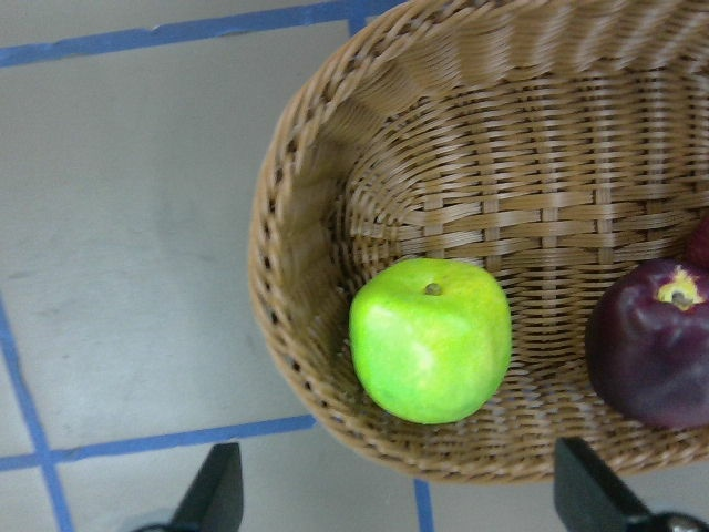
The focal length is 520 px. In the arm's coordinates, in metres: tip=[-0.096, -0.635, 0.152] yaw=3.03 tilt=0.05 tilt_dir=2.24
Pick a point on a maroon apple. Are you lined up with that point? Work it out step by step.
Maroon apple: at (655, 355)
Going straight down, the gripper lands at: (376, 362)
Error right in the picture: about 0.136 m
Error up in the picture: about -0.002 m
Picture right, in the arm's axes = (cos(yaw), sin(yaw)) = (cos(3.03), sin(3.03)) = (-0.994, 0.111)
Picture up, in the arm's axes = (-sin(yaw), cos(yaw)) = (-0.111, -0.994)
Move = error right * picture right + error up * picture up = 0.136 * (-0.994, 0.111) + (-0.002) * (-0.111, -0.994) = (-0.135, 0.017) m
Goal = tip + move = (-0.096, -0.635) + (-0.135, 0.017) = (-0.231, -0.618) m
Distance to move = sqrt((-0.135)^2 + 0.017^2) = 0.136 m
Lined up (within 0.02 m)? 0.136 >= 0.02, so no
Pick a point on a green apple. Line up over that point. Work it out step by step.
Green apple: at (430, 338)
Going straight down, the gripper lands at: (376, 362)
Error right in the picture: about 0.025 m
Error up in the picture: about 0.013 m
Picture right, in the arm's axes = (cos(yaw), sin(yaw)) = (cos(3.03), sin(3.03)) = (-0.994, 0.111)
Picture up, in the arm's axes = (-sin(yaw), cos(yaw)) = (-0.111, -0.994)
Move = error right * picture right + error up * picture up = 0.025 * (-0.994, 0.111) + 0.013 * (-0.111, -0.994) = (-0.026, -0.010) m
Goal = tip + move = (-0.096, -0.635) + (-0.026, -0.010) = (-0.122, -0.645) m
Distance to move = sqrt((-0.026)^2 + (-0.010)^2) = 0.028 m
Lined up already (within 0.02 m)? 0.028 >= 0.02, so no
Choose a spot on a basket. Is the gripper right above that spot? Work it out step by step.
Basket: at (532, 167)
Going straight down, the gripper lands at: (376, 362)
Error right in the picture: about 0.093 m
Error up in the picture: about 0.090 m
Picture right, in the arm's axes = (cos(yaw), sin(yaw)) = (cos(3.03), sin(3.03)) = (-0.994, 0.111)
Picture up, in the arm's axes = (-sin(yaw), cos(yaw)) = (-0.111, -0.994)
Move = error right * picture right + error up * picture up = 0.093 * (-0.994, 0.111) + 0.090 * (-0.111, -0.994) = (-0.102, -0.079) m
Goal = tip + move = (-0.096, -0.635) + (-0.102, -0.079) = (-0.198, -0.714) m
Distance to move = sqrt((-0.102)^2 + (-0.079)^2) = 0.129 m
Lined up (within 0.02 m)? 0.129 >= 0.02, so no
